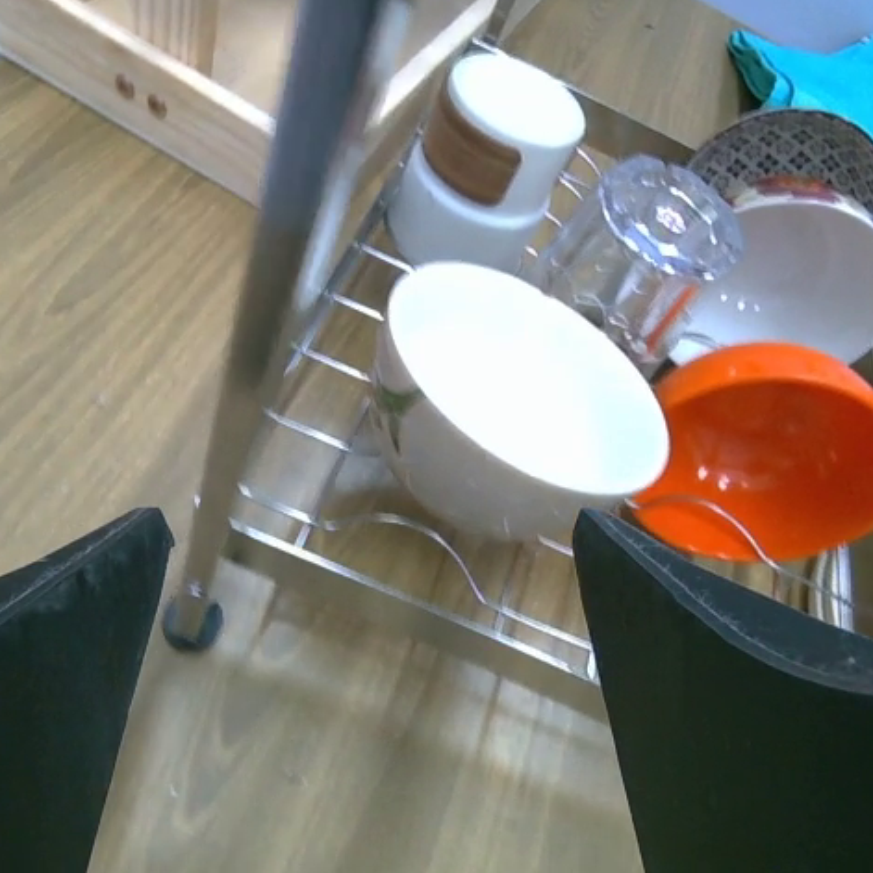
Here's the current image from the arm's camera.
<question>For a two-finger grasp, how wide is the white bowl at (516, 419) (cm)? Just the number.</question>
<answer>9.8</answer>
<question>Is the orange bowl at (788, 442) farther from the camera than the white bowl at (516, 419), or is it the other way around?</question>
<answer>orange bowl</answer>
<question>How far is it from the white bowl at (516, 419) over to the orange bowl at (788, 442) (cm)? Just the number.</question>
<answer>14.3</answer>
